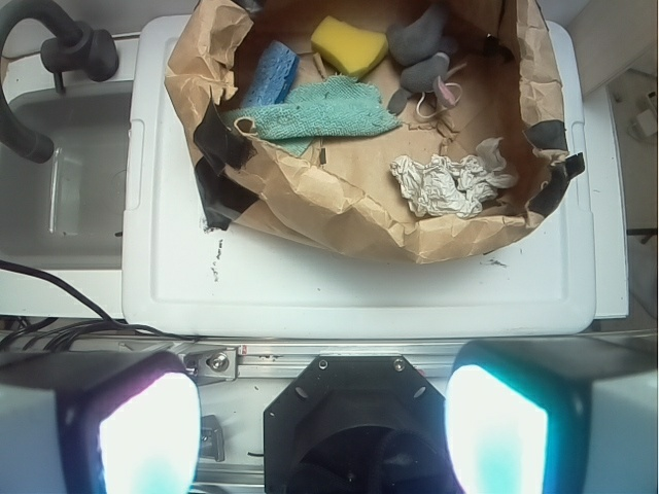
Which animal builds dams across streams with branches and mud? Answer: The beaver
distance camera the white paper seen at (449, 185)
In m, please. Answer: Approximately 0.254 meters
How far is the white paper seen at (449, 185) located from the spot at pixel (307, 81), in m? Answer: Approximately 0.155 meters
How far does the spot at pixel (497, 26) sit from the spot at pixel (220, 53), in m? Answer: Approximately 0.198 meters
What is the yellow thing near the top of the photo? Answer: A sponge
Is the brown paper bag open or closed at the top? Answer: Open
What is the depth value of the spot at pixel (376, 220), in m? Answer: Approximately 0.186 meters
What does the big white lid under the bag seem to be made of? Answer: It seems to be made of plastic.
